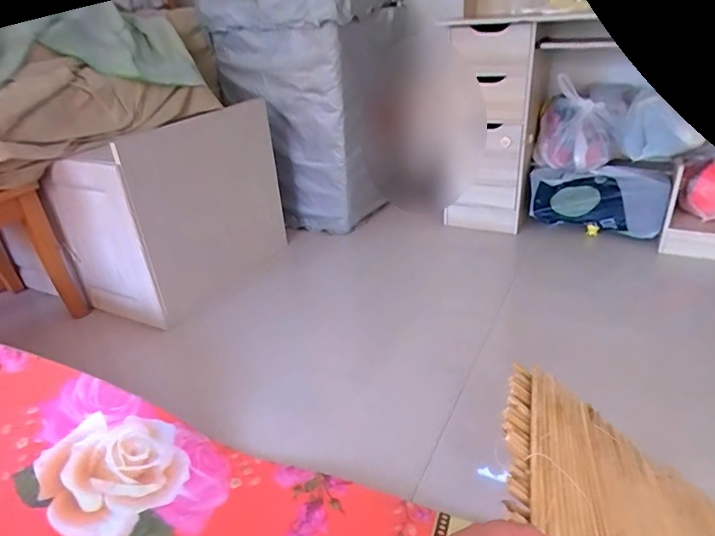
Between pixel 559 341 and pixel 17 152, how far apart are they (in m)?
1.962

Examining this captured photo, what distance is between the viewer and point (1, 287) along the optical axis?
5.688 feet

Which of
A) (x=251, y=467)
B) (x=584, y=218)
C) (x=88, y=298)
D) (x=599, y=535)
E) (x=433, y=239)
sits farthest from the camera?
(x=433, y=239)

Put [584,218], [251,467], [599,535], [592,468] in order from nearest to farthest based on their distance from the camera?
1. [599,535]
2. [592,468]
3. [251,467]
4. [584,218]

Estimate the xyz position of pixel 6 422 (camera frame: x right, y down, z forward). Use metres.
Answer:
(-0.764, 0.336, 1.058)

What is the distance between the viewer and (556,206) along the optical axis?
176.8 cm

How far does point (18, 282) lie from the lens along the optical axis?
176.6 centimetres

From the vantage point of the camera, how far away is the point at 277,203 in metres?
2.074

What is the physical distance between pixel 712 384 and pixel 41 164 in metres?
2.380

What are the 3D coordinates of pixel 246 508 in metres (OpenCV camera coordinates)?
(-0.207, 0.449, 0.907)

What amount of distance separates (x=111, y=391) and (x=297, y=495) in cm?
47.6

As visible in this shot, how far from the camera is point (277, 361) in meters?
1.615

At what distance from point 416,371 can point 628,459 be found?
112.5cm

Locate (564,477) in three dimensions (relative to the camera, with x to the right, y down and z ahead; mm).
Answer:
(240, 243, 563)

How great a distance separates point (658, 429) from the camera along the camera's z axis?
1937 mm

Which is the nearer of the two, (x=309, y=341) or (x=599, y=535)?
(x=599, y=535)

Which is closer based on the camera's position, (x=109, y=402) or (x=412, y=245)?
(x=109, y=402)

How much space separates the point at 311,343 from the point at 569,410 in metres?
1.105

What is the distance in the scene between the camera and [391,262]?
1993 mm

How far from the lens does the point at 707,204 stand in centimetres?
154.6

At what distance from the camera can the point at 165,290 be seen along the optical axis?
5.169 feet

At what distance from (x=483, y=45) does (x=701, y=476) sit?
179.3cm

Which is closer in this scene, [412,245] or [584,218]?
[584,218]
